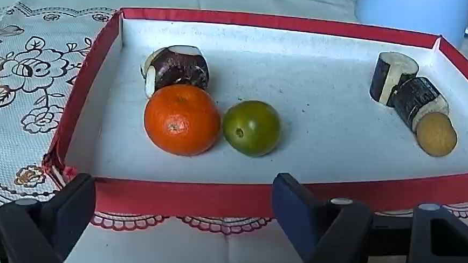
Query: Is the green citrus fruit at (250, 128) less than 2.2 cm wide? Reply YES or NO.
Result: NO.
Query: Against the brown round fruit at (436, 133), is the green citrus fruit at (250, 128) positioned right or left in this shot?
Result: Left.
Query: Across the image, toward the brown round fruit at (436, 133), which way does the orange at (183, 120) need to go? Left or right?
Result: Right.
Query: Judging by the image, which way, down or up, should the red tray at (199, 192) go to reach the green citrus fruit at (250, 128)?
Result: Up.
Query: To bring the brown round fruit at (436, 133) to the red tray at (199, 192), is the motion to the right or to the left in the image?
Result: Left.
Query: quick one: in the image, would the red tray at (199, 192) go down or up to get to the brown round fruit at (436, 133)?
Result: Up.
